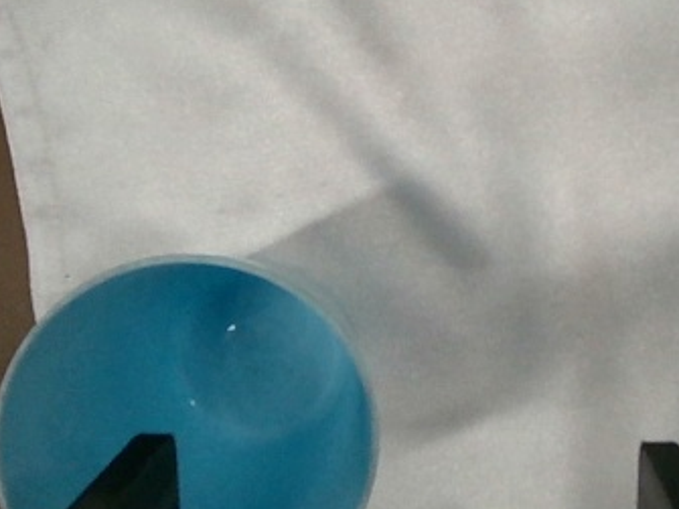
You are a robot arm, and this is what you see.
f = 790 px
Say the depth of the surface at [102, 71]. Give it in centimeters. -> 25.1 cm.
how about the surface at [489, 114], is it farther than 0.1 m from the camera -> Yes.
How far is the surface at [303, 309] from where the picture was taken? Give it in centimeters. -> 24.5 cm.
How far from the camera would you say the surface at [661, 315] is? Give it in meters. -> 0.227 m.
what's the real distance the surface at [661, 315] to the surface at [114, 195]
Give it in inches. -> 6.8 in.
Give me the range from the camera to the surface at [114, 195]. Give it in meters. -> 0.256 m.
